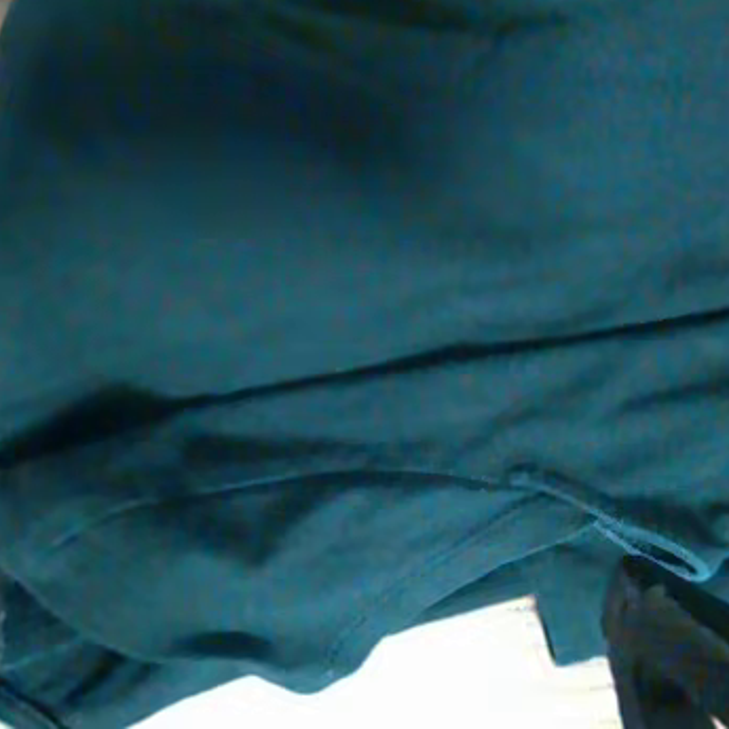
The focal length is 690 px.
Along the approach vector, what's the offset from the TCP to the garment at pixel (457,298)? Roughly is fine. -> 4 in
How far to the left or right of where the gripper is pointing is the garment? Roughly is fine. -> right: 2 in
